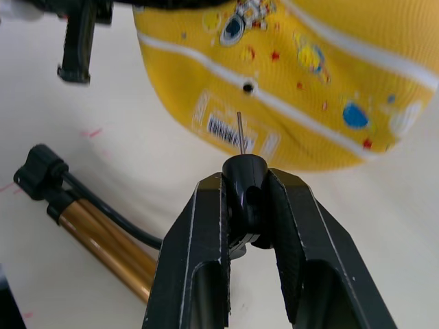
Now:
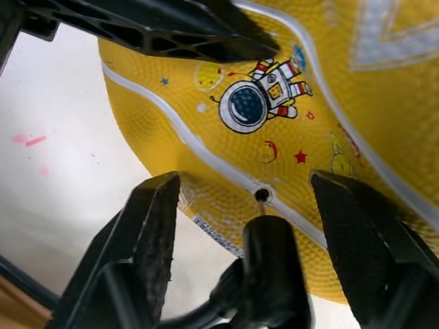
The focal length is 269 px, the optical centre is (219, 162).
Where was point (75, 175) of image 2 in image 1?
[128, 151]
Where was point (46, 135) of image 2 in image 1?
[103, 127]
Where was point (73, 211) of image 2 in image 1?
[130, 178]
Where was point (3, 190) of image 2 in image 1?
[79, 171]
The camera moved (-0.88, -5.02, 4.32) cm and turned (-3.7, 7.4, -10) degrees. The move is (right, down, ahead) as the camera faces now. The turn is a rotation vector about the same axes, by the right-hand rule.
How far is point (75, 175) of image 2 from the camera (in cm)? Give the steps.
Same point in image 1: (128, 151)
Lens distortion: small
Corrected for the turn = (128, 151) rotated by (3.7, -7.4, 10) degrees = (92, 113)
Disparity in y = 113 − 175 = -62 px
Pixels from centre = 113 − 162 = -49 px
Depth = (focal length × move down − pixels from centre × move ahead) / disparity = (269 × (-5.02) − (-49) × 4.32) / (-62) = (-1350.38 − (-211.68)) / (-62) = -1138.7 / (-62) = 18.4 cm
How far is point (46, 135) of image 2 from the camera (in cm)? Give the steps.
Same point in image 1: (103, 127)
Lens distortion: small
Corrected for the turn = (103, 127) rotated by (3.7, -7.4, 10) degrees = (68, 82)
Disparity in y = 82 − 135 = -53 px
Pixels from centre = 82 − 162 = -80 px
Depth = (focal length × move down − pixels from centre × move ahead) / disparity = (269 × (-5.02) − (-80) × 4.32) / (-53) = (-1350.38 − (-345.6)) / (-53) = -1004.78 / (-53) = 19.0 cm
